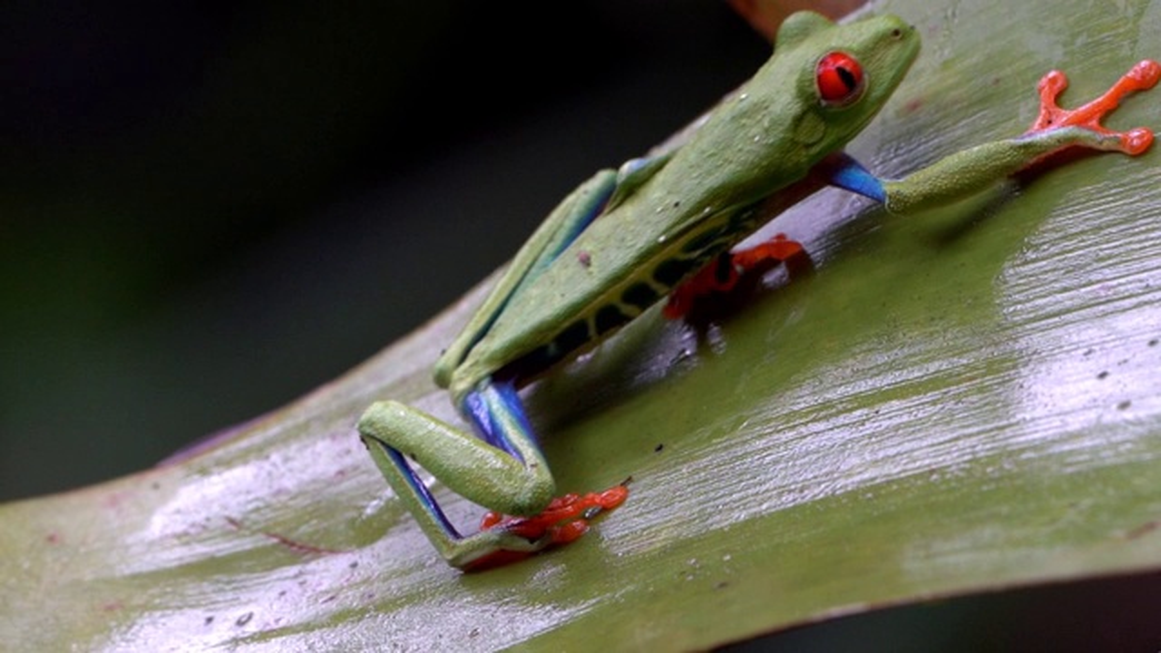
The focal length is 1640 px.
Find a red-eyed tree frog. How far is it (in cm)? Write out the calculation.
Position in the image: (668, 253)
Edges: (385, 476), (1152, 62)
Size in the image = sqrt((1152 - 385)**2 + (476 - 62)**2) = 872 px
Real size ~ 8.0 cm
Distance = focal length * real size / size in the image = 1640 * 8.0 / 872 = 15.0 cm
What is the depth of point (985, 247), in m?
0.131
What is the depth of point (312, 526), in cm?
16.1
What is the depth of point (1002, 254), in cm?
12.9
